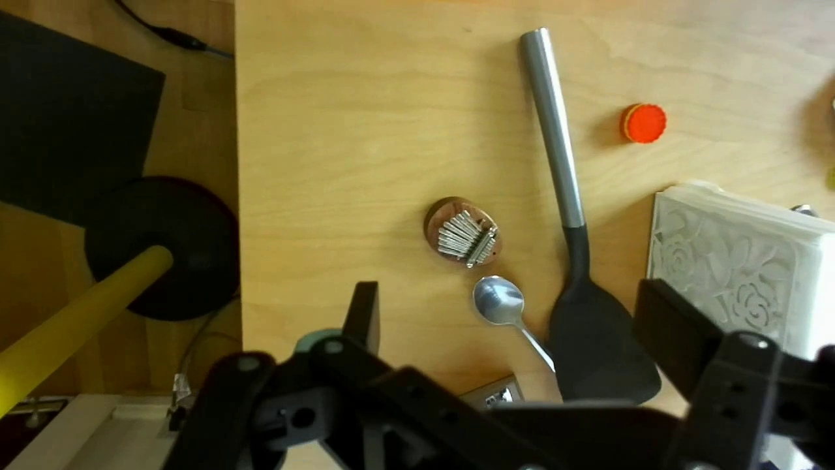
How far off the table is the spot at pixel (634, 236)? 0 millimetres
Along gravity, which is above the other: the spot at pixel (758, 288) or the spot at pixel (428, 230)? the spot at pixel (758, 288)
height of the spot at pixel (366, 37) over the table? 0 millimetres
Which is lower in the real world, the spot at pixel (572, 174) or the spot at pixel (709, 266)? the spot at pixel (572, 174)
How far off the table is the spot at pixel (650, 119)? 17 millimetres
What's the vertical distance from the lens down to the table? 398 millimetres
